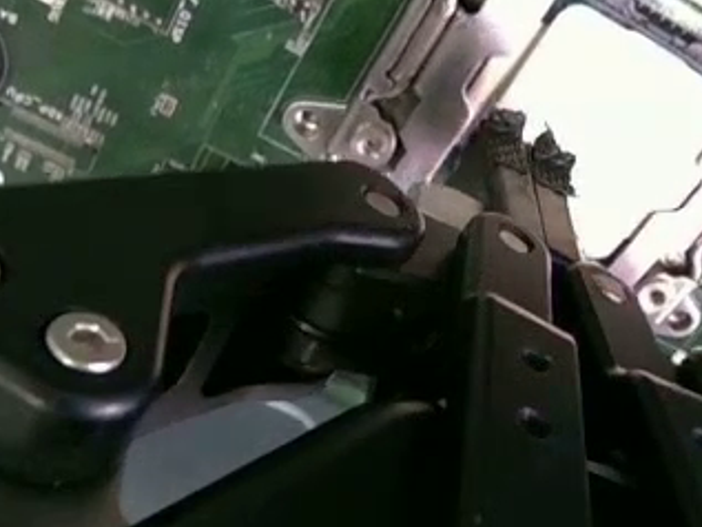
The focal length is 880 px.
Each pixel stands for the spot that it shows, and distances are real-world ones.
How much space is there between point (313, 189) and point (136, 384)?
4.2 centimetres

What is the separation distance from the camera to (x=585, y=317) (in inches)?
4.43

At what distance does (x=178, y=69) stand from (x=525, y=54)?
67 mm

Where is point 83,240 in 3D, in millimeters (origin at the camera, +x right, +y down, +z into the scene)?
(-25, -2, 84)

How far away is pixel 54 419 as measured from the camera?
6.9 centimetres

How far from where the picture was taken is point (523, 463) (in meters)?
0.075

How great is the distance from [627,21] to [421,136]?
0.142 ft

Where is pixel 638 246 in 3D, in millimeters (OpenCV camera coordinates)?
(59, -3, 176)

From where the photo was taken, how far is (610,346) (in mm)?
106

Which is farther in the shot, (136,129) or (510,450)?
(136,129)

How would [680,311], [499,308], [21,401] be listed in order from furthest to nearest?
[680,311], [499,308], [21,401]

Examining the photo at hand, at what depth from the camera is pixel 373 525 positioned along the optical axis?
7.3 cm

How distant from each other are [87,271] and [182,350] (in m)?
0.018

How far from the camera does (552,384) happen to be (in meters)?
0.088

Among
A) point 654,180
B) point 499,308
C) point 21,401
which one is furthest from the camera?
point 654,180

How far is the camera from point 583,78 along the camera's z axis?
0.510 ft

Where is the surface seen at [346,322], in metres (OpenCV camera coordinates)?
(0.000, 0.007, 0.108)

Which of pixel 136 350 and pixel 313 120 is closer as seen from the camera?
pixel 136 350

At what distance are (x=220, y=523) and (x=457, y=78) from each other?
0.360ft

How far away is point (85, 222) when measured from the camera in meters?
0.087

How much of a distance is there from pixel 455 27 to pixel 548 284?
0.205 feet

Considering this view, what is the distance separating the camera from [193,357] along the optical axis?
0.097 metres
